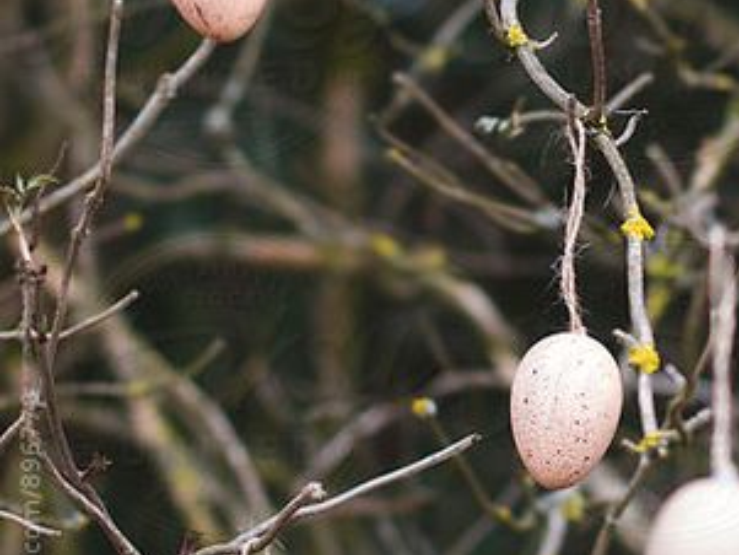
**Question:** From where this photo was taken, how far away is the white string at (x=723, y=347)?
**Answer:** 80.4 cm

